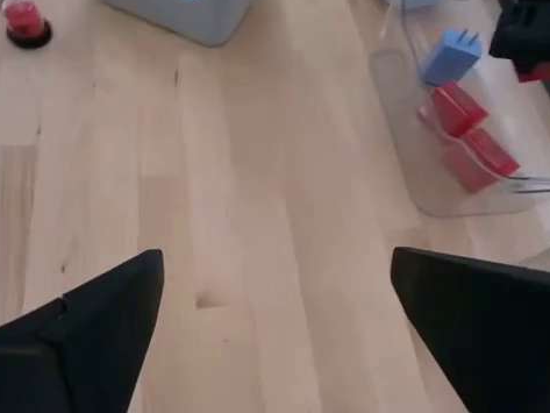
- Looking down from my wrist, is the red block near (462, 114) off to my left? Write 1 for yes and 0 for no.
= 0
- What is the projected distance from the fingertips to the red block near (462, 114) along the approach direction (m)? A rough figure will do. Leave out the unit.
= 0.31
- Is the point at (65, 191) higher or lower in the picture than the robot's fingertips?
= higher
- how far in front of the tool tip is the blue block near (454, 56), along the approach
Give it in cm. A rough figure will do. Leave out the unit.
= 36
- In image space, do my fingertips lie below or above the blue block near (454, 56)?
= below
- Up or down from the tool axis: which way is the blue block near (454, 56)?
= up
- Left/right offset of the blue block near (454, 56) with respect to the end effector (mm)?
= right 222
